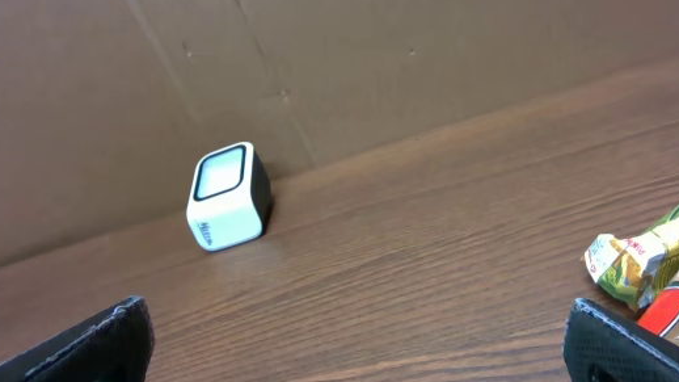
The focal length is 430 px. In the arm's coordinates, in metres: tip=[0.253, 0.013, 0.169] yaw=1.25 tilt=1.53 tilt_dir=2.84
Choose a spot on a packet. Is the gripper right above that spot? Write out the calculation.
Packet: at (632, 264)
Spot straight below the gripper: below the image
Gap right in the image: about 0.121 m
Gap up in the image: about 0.129 m
Image right, in the arm's axes = (cos(yaw), sin(yaw)) = (cos(1.25), sin(1.25)) = (0.315, 0.949)
Image up, in the arm's axes = (-sin(yaw), cos(yaw)) = (-0.949, 0.315)
Move = gap right * image right + gap up * image up = 0.121 * (0.315, 0.949) + 0.129 * (-0.949, 0.315) = (-0.084, 0.155) m
Goal = tip + move = (0.253, 0.013) + (-0.084, 0.155) = (0.169, 0.168) m
Distance to move = sqrt((-0.084)^2 + 0.155^2) = 0.176 m
Lined up (within 0.02 m)? 0.176 >= 0.02, so no
